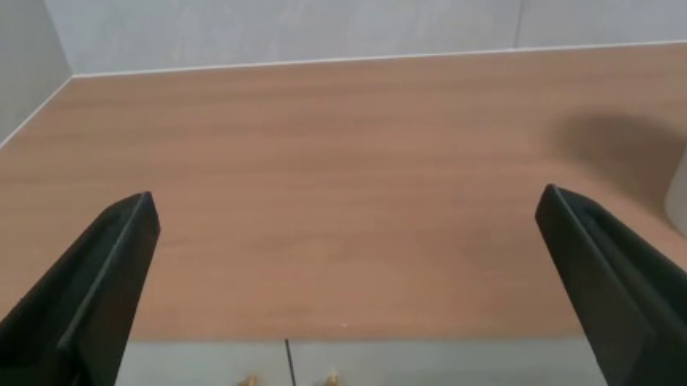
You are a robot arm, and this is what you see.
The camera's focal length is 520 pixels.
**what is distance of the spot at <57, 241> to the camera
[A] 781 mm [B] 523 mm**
B

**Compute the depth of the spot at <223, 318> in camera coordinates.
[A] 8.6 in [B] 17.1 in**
B

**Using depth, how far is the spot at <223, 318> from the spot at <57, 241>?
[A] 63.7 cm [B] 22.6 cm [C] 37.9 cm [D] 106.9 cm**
B

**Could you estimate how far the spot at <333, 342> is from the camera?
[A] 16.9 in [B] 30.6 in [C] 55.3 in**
A

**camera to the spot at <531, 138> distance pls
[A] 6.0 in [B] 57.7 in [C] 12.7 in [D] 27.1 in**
D

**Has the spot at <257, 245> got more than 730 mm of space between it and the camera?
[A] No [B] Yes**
A

